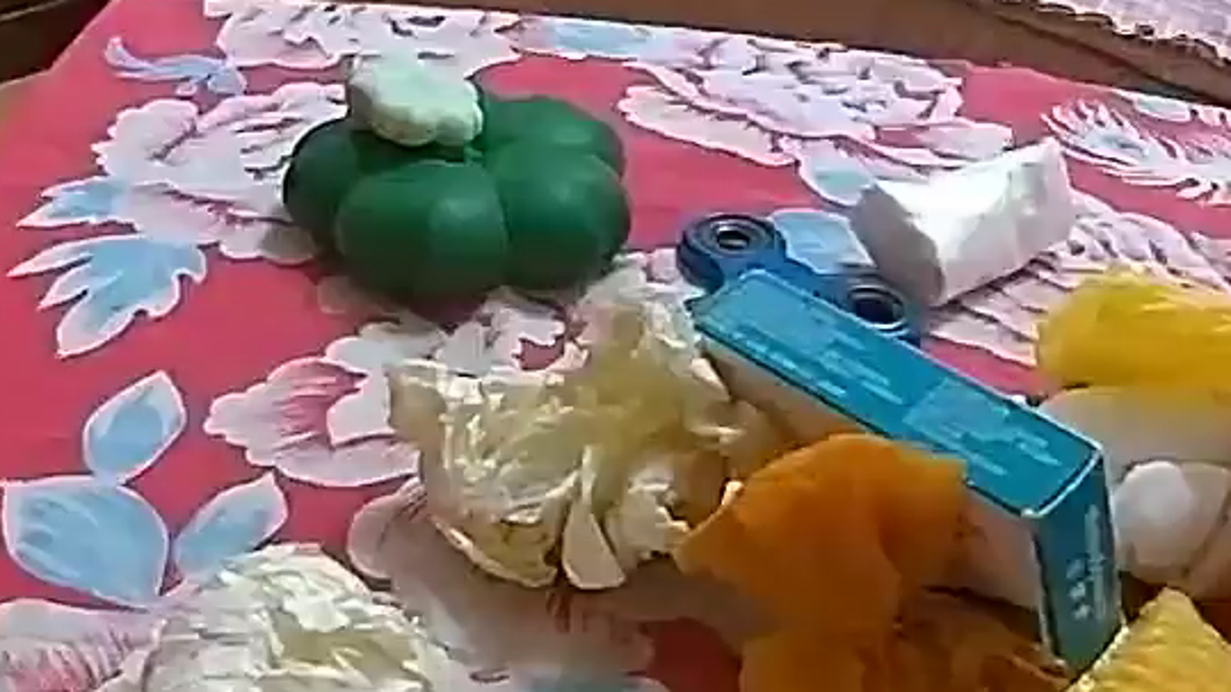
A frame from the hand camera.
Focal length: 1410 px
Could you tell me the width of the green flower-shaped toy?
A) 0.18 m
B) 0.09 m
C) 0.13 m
B) 0.09 m
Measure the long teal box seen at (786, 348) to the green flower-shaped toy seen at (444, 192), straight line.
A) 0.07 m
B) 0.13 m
B) 0.13 m
